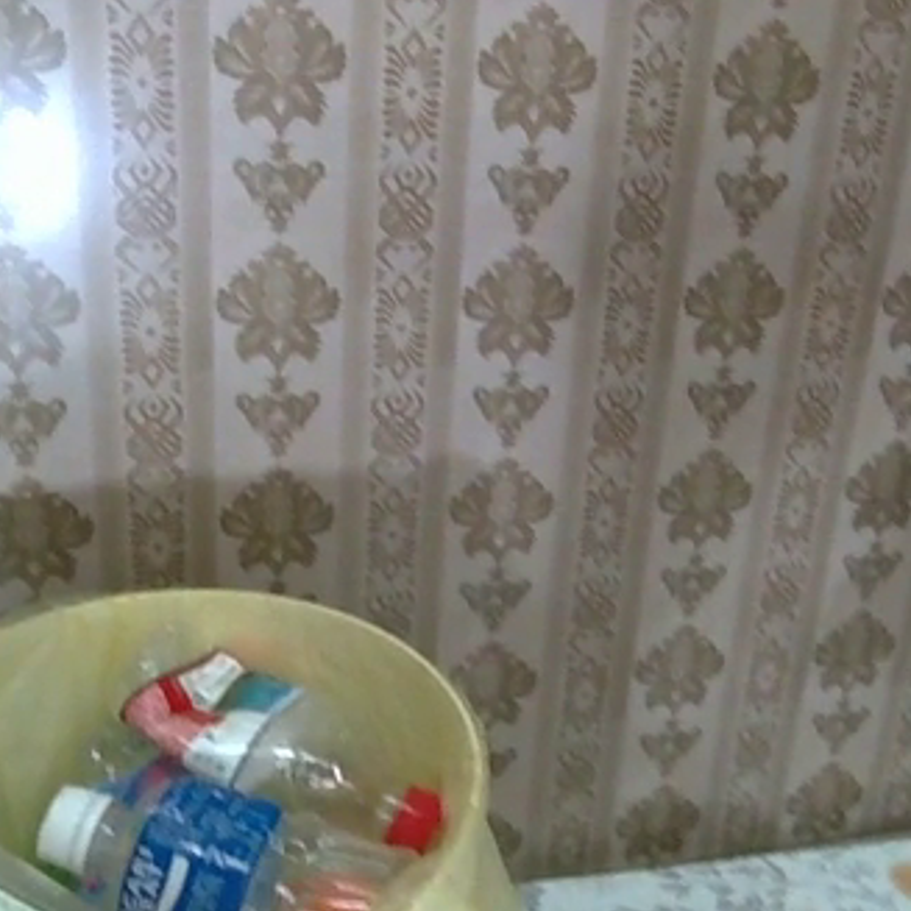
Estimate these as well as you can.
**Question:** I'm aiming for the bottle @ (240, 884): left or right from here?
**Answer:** Going by the photo, left.

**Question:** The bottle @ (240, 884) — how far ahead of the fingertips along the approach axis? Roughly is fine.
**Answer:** That'd be 0.22 metres.

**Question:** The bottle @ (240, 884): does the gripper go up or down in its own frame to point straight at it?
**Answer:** You'd move down.

